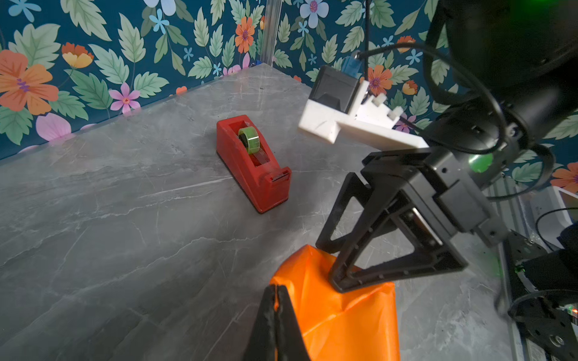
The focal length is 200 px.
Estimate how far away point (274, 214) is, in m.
0.326
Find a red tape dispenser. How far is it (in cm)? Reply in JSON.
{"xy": [243, 151], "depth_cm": 31.1}
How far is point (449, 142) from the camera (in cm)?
13.5
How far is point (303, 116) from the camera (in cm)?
14.3
